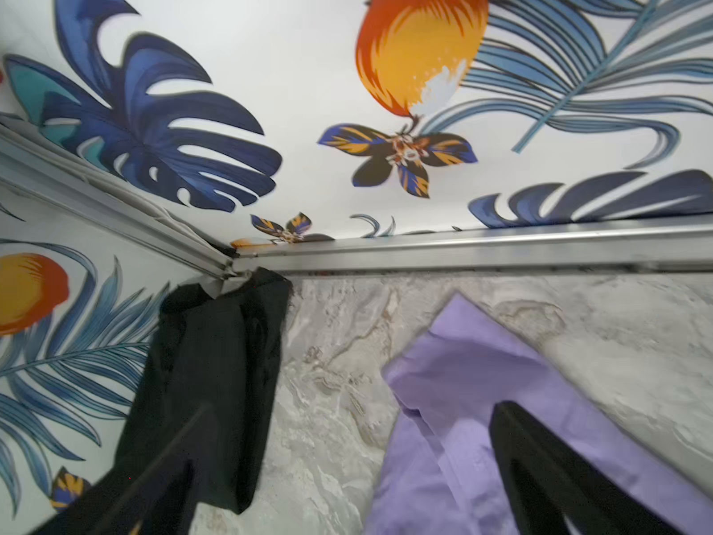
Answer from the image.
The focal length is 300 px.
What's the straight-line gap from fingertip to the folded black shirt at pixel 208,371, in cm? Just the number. 31.4
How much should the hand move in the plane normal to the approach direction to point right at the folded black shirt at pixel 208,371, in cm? left: 16.8 / down: 18.6
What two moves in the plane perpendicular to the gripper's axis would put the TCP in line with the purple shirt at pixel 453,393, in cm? right: 9.1 / down: 14.0
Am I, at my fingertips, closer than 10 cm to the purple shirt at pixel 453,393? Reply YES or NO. NO
